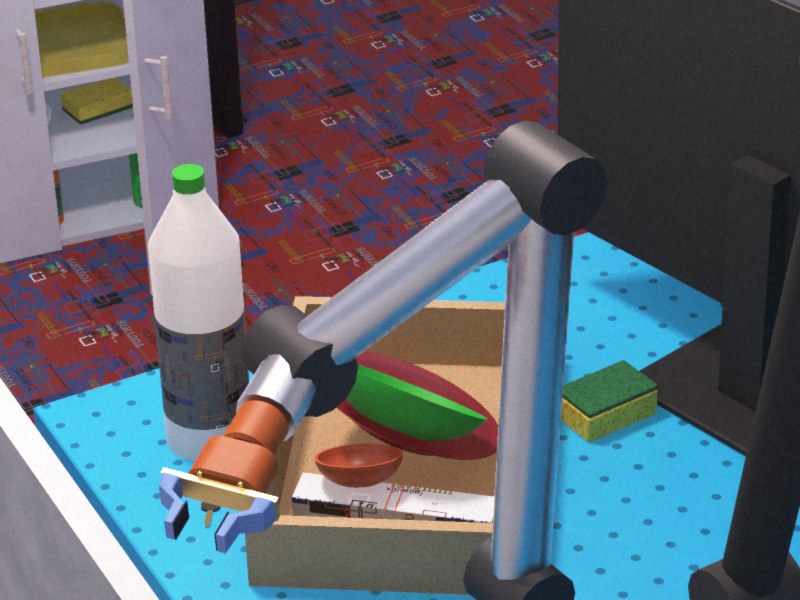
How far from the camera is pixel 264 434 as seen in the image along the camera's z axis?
198.0 cm

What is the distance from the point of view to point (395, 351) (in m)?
2.676

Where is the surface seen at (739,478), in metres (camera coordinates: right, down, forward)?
(0.334, 0.176, 2.510)

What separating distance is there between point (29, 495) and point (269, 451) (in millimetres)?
286

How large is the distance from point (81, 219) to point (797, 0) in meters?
1.232

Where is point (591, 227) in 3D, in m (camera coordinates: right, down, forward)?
(0.204, -0.077, 2.713)

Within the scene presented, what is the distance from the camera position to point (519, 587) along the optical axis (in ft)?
7.029

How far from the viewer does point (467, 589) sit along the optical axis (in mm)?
2197

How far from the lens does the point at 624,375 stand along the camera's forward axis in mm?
2597

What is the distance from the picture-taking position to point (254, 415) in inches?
78.29

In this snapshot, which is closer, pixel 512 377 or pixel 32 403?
pixel 512 377

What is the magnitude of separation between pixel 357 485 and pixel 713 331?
1.623 ft

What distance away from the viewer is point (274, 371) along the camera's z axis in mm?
2020

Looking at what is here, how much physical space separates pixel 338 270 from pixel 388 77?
0.649 metres

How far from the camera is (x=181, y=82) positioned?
4.000 meters

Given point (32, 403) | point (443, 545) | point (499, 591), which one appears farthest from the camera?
point (32, 403)

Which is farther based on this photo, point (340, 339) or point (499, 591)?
point (499, 591)
